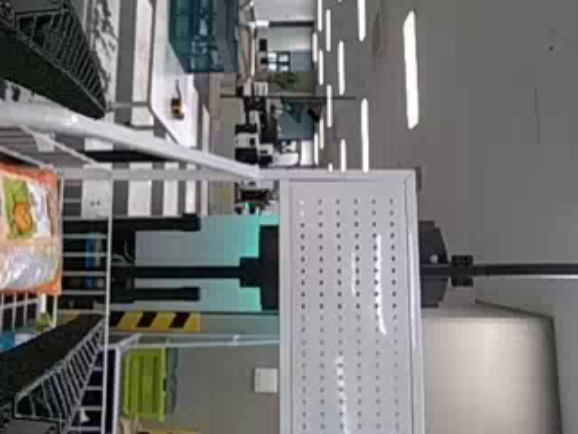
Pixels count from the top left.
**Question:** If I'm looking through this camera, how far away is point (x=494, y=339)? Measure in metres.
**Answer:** Roughly 2.159 metres.

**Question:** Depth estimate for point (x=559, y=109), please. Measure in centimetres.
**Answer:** Approximately 211.5 centimetres.

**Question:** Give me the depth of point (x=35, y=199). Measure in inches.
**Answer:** Depth: 16.7 inches.

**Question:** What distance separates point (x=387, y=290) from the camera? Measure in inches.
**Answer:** About 21.7 inches.

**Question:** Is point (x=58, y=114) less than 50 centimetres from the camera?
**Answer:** yes

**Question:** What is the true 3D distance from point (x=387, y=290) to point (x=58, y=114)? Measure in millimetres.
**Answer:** About 446 millimetres.

